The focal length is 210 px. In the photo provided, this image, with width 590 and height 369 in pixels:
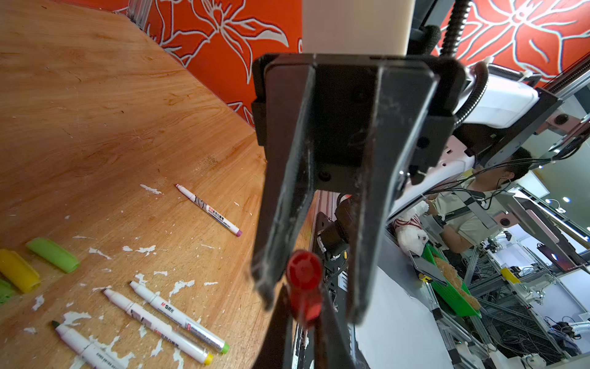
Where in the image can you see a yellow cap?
(17, 270)

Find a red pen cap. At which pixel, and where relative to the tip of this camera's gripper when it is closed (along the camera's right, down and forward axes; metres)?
[303,281], offset (0.002, -0.018, -0.024)

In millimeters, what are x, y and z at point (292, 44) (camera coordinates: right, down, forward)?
(-23, -362, 603)

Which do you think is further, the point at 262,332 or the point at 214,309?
the point at 262,332

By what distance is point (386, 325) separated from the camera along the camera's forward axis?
1.549ft

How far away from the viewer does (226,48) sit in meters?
0.635

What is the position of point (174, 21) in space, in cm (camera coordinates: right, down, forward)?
(-38.0, -43.9, 62.6)

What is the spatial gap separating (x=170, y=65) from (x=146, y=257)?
506mm

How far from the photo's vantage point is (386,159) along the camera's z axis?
63 mm

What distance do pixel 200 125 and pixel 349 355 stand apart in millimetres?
514

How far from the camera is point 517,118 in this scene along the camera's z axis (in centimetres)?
28.8

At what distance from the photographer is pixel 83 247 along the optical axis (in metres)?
0.222

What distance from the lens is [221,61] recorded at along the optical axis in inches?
25.72

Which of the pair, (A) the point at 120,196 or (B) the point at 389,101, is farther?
(A) the point at 120,196

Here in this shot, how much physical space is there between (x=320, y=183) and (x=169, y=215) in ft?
0.902

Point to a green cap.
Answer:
(52, 255)

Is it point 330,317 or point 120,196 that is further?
point 120,196

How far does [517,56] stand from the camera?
0.535 m

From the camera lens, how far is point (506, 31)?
0.516 meters

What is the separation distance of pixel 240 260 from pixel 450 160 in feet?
1.268
